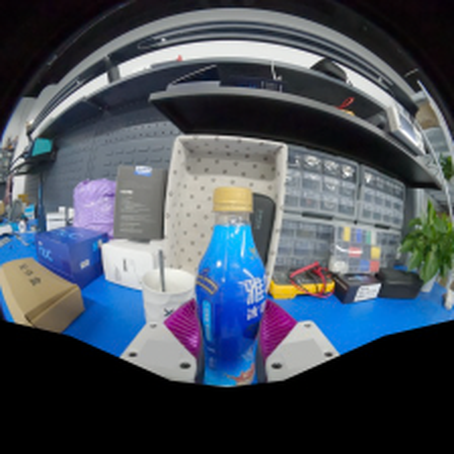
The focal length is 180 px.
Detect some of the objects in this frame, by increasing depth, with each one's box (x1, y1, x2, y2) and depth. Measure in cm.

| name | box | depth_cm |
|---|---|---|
| white paper cup | [142, 268, 195, 324] | 19.9 |
| black box | [332, 274, 381, 304] | 32.9 |
| white box | [101, 239, 164, 290] | 33.9 |
| purple plastic bag | [73, 178, 116, 239] | 40.4 |
| dark gray box | [114, 166, 168, 241] | 41.3 |
| polka dot fabric bin | [164, 136, 288, 284] | 43.5 |

